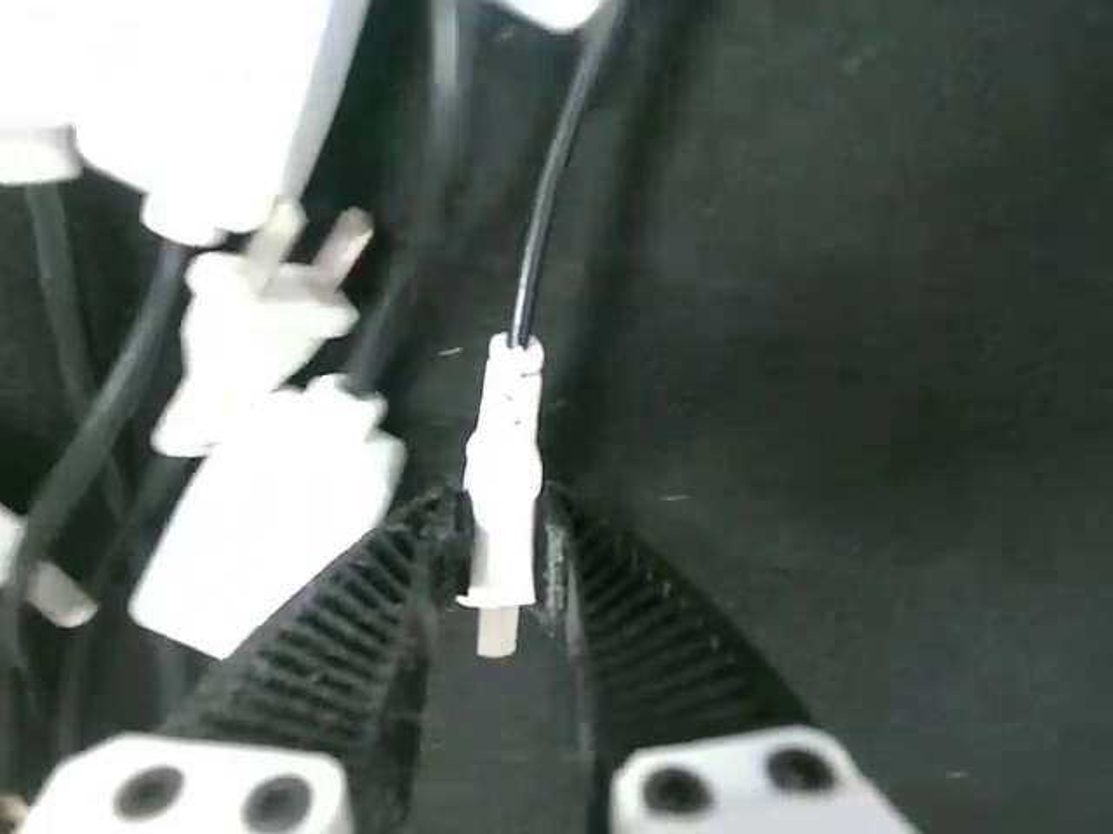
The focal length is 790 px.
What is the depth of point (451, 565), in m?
0.119
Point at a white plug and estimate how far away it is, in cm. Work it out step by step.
Location: (505, 473)
Endpoints: (469, 494), (537, 496)
Span in pixels = sqrt((537 - 469)**2 + (496 - 494)**2) = 68 px
Real span ~ 1.1 cm
Depth = focal length * real span / span in pixels = 790 * 1.1 / 68 = 12.8 cm
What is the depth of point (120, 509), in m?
0.155
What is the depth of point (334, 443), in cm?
13.5
